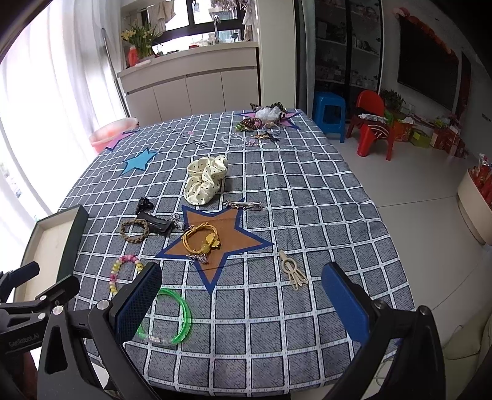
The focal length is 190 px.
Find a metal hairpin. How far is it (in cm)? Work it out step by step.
Location: (245, 204)
Opposite edges: (222, 204), (261, 205)
Size in the image = √((261 - 222)² + (205 - 204)²) = 39 px
True size ≈ 6.3 cm
Depth = focal length · true size / size in the image = 190 · 6.3 / 39 = 30.7 cm
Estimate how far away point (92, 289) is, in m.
0.210
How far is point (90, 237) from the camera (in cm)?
28.3
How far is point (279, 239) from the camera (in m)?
0.259
